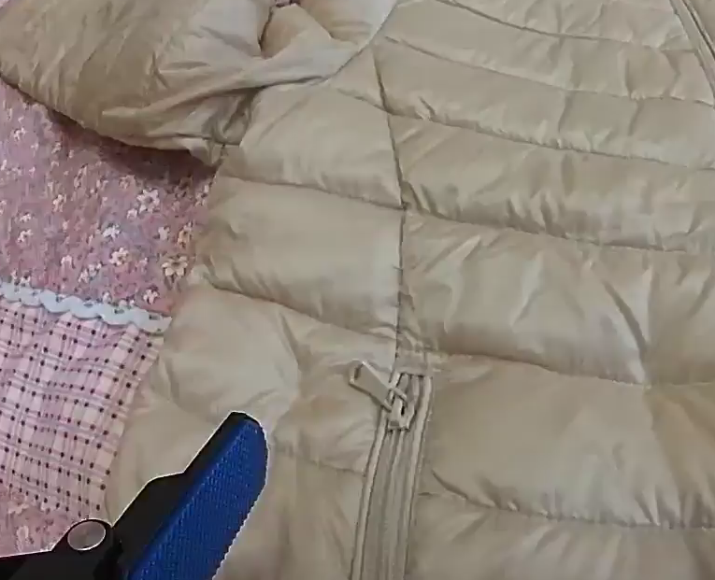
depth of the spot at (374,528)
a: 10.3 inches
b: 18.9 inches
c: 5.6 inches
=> c
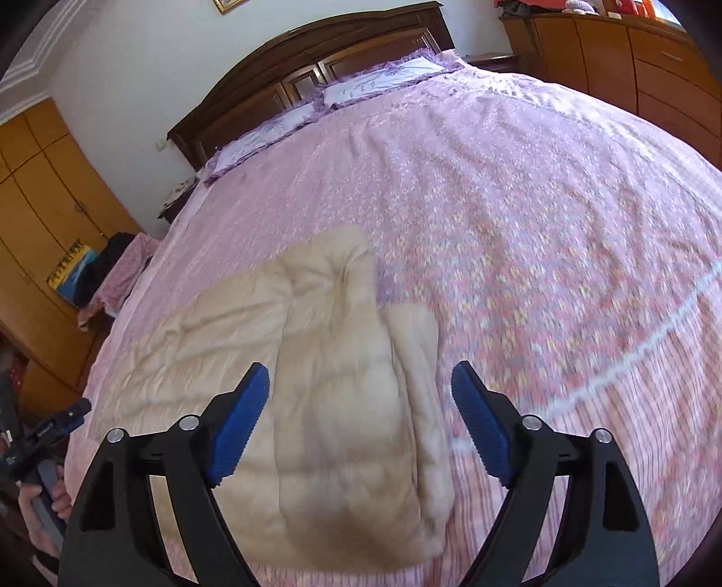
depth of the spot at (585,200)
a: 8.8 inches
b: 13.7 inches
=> a
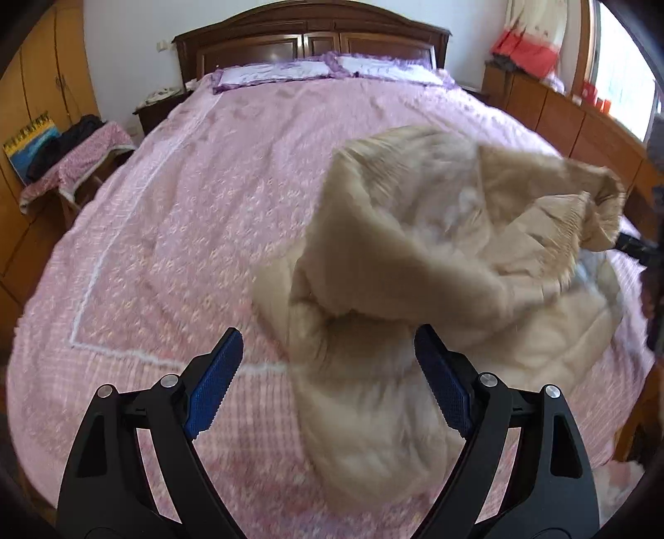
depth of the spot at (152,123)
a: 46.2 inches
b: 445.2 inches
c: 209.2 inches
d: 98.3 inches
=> a
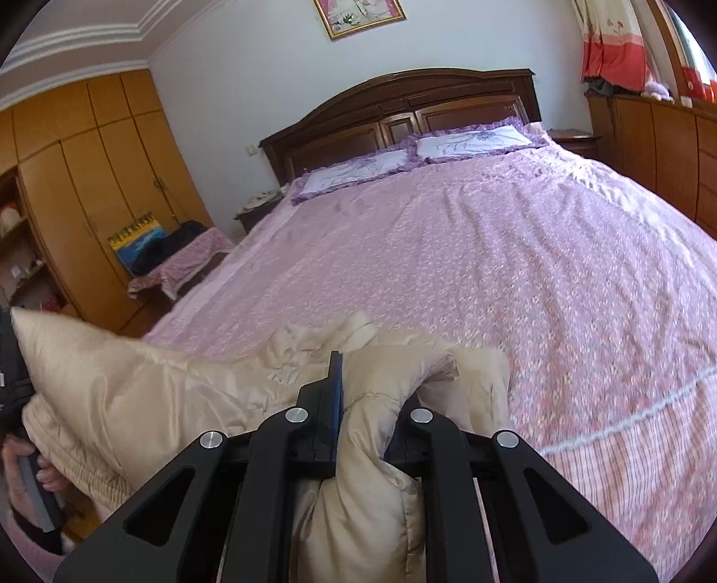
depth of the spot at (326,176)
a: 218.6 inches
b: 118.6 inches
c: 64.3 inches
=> c
